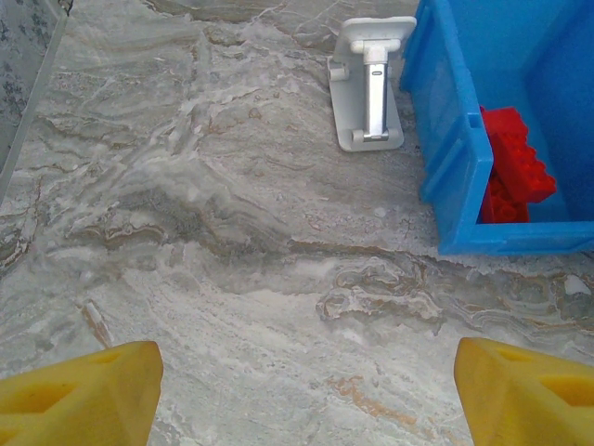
Is it the case that the spot at (x=433, y=299) is closer to the camera than the spot at (x=180, y=29)? Answer: Yes.
Quick one: depth of the spot at (x=380, y=420)? Answer in inches. Reply in plain English. Answer: Maybe 10.7 inches.
Between the spot at (x=167, y=188) and the spot at (x=87, y=417), what's closest to the camera? Reply in plain English. Answer: The spot at (x=87, y=417) sits closer.
Distance of the spot at (x=291, y=128) from camera < 6.2 inches? Answer: No.
